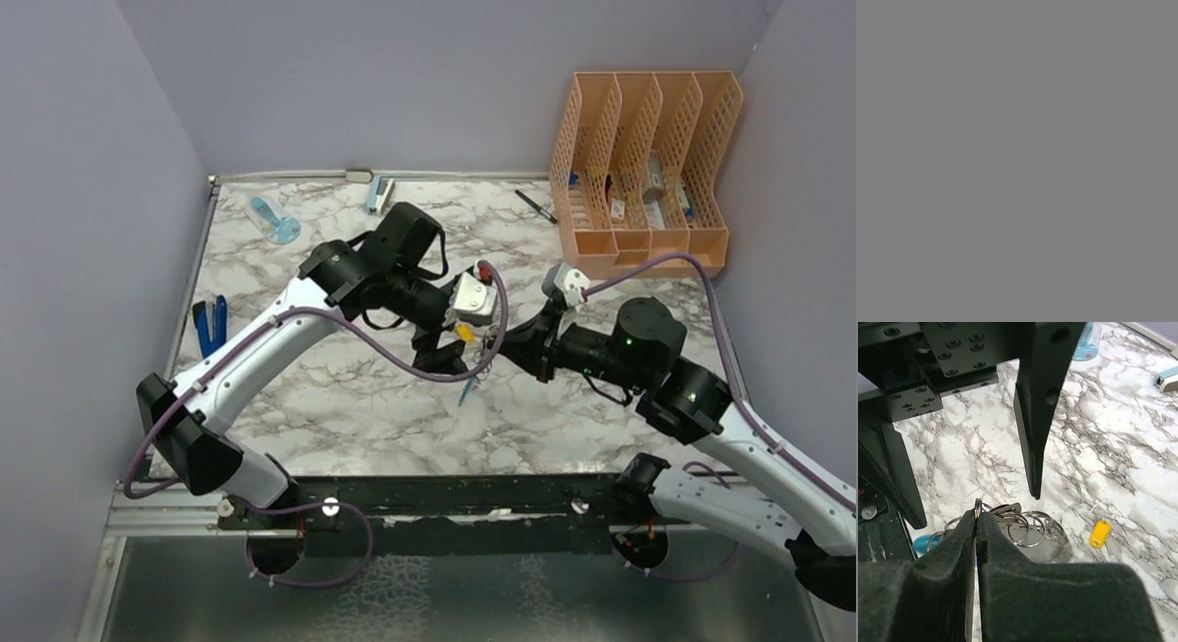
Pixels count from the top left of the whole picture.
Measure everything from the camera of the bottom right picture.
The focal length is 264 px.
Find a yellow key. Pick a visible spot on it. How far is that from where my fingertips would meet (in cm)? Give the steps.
Where the fingertips would meet: pixel (978, 515), depth: about 14.9 cm
Yellow key: pixel (1099, 533), depth: about 41.6 cm
Forward = object depth - fingertip depth = 41.6 - 14.9 = 26.7 cm
Right of the fingertips: about 18.1 cm
Down from the fingertips: about 6.2 cm
Distance = sqrt(forward^2 + right^2 + down^2) = sqrt(26.7^2 + 18.1^2 + 6.2^2) = 32.8 cm
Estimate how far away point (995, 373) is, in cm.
17.4
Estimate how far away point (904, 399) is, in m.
0.154
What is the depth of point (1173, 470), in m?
0.460
